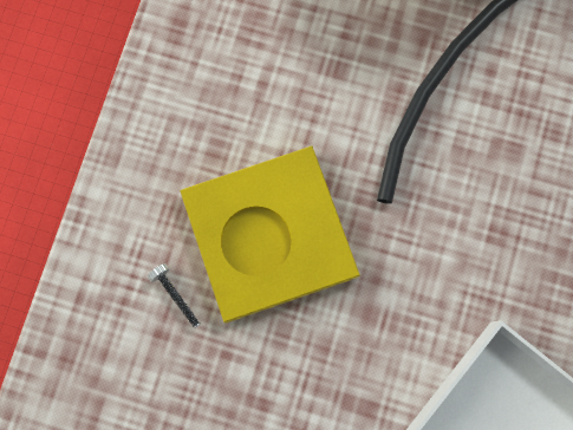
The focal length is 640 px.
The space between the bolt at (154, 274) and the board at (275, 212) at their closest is 0.9cm.
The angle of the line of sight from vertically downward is 12°.
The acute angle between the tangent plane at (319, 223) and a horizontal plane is 0°.
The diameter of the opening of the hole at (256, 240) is 3.0cm.
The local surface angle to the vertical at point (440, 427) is 90°.
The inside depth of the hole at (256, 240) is 0.4cm.
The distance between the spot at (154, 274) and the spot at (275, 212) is 5.8cm.
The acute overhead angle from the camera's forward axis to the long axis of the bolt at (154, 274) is 42°.
